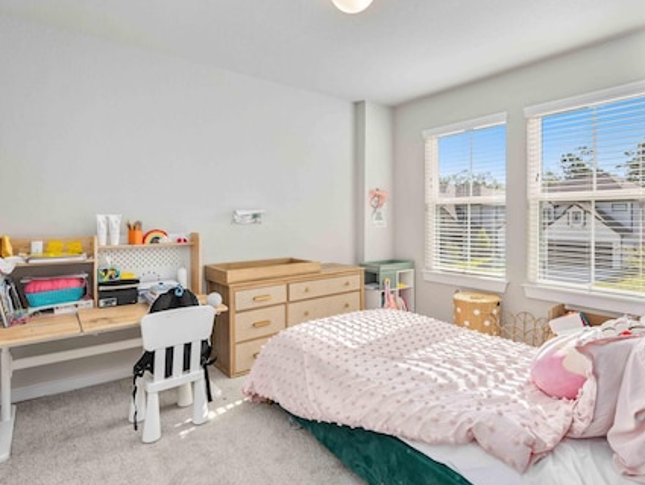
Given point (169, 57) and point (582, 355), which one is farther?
point (169, 57)

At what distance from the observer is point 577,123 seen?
10.6 ft

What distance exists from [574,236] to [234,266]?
2.99 metres

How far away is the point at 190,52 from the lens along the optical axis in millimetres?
3277

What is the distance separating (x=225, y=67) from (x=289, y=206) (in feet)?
4.65

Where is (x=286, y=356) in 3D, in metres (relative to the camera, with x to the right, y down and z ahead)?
(-0.21, 0.68, 2.46)

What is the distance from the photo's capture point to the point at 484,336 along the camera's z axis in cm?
255

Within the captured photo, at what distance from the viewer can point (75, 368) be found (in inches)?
121

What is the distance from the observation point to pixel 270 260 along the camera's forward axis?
404cm

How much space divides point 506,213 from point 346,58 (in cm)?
205

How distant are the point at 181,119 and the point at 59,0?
111 centimetres

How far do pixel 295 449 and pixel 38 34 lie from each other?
3.23 meters

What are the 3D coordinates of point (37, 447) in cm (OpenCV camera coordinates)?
(-154, 111, 230)

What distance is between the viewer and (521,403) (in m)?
1.65

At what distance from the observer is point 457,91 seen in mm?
4064

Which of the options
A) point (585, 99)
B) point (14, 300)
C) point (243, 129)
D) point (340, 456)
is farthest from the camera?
point (243, 129)

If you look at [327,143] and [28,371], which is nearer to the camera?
[28,371]

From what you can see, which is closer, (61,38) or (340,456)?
(340,456)

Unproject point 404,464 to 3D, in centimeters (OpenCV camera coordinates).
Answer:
(34, 90, 166)

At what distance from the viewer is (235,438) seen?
7.72ft

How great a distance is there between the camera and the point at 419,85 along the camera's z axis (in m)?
4.00

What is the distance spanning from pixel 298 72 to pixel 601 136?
2632 mm

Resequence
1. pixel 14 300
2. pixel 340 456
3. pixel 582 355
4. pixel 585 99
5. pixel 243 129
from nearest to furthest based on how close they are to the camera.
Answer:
pixel 582 355
pixel 340 456
pixel 14 300
pixel 585 99
pixel 243 129
